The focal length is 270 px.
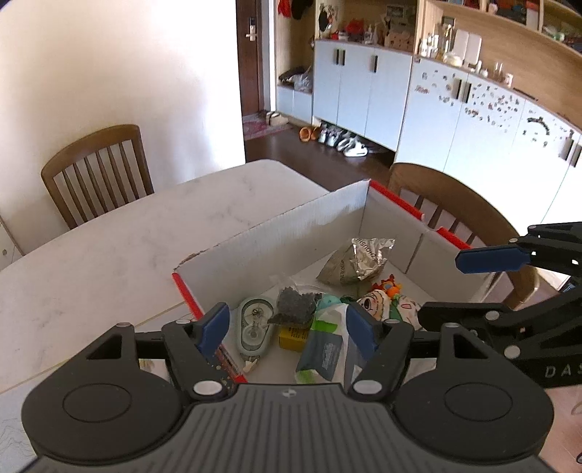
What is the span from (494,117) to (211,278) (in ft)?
5.879

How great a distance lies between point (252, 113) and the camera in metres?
2.942

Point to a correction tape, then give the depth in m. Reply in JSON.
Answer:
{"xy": [254, 323], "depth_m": 0.315}

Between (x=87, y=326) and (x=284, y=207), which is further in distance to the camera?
(x=284, y=207)

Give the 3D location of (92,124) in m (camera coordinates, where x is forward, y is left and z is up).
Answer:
(0.805, 0.786, 0.472)

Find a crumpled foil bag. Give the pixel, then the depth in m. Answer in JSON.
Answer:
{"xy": [358, 262], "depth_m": 0.301}

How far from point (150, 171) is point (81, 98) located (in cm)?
48.7

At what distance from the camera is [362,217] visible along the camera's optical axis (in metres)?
0.398

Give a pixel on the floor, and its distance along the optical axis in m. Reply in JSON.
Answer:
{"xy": [327, 161], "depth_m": 2.208}

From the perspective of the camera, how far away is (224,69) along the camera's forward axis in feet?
3.383

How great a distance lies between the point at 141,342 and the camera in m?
0.081

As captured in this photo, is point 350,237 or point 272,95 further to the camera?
point 272,95

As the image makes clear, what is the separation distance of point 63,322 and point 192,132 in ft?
3.480

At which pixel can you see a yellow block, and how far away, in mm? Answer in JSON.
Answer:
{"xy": [291, 336], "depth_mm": 276}

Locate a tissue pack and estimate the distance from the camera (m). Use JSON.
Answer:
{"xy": [322, 351], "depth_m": 0.223}

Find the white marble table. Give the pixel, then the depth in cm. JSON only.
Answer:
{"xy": [108, 247], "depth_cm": 40.6}

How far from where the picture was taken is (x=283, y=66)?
8.506ft

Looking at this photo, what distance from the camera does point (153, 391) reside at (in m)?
0.054

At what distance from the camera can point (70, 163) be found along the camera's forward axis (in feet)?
2.494

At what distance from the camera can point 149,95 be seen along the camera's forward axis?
2.962ft

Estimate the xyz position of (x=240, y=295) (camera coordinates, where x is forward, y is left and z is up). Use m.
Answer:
(0.318, 0.057, -0.063)

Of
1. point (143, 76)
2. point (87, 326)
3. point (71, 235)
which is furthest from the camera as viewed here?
point (143, 76)

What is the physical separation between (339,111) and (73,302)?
2395 mm
